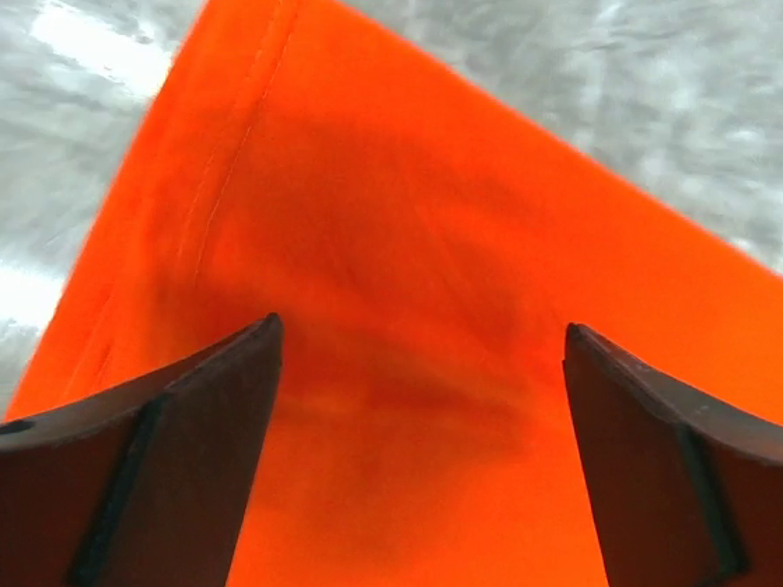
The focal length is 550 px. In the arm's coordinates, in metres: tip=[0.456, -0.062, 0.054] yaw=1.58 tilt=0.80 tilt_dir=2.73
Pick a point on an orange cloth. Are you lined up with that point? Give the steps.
Orange cloth: at (315, 174)
Going straight down, the gripper lands at: (389, 307)
Offset right in the picture ≈ -0.022 m
Offset up in the picture ≈ 0.042 m
Picture right, in the arm's axes = (cos(yaw), sin(yaw)) = (cos(1.58), sin(1.58)) = (-0.009, 1.000)
Picture up, in the arm's axes = (-sin(yaw), cos(yaw)) = (-1.000, -0.009)
Move = offset right × picture right + offset up × picture up = -0.022 × (-0.009, 1.000) + 0.042 × (-1.000, -0.009) = (-0.042, -0.022) m
Goal = tip + move = (0.456, -0.062) + (-0.042, -0.022) = (0.414, -0.084) m
Distance to move = √((-0.042)² + (-0.022)²) = 0.047 m
Lined up (within 0.02 m)? 0.047 ≥ 0.02, so no
